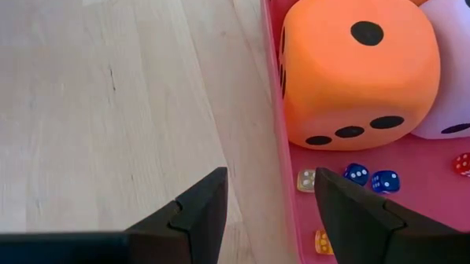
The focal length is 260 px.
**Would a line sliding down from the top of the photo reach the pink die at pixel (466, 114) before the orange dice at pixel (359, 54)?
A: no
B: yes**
A

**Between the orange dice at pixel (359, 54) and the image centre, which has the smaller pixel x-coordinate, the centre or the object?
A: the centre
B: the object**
A

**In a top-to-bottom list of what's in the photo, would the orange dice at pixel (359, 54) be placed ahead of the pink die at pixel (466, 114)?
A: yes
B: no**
A

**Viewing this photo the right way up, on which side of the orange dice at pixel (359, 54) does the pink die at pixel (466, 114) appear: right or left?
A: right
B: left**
A

